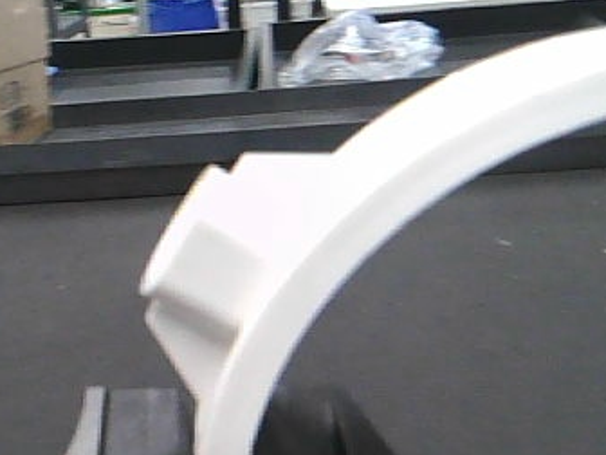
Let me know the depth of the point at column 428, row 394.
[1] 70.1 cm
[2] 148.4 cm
[1] 70.1 cm
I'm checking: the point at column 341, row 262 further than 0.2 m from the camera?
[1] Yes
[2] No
[2] No
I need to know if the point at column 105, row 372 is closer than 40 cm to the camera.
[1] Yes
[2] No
[2] No
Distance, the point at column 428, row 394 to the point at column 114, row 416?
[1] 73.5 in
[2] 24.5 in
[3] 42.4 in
[2] 24.5 in
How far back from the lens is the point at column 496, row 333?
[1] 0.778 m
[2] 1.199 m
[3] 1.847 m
[1] 0.778 m
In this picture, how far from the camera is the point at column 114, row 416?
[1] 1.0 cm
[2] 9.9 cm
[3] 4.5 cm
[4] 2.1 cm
[2] 9.9 cm
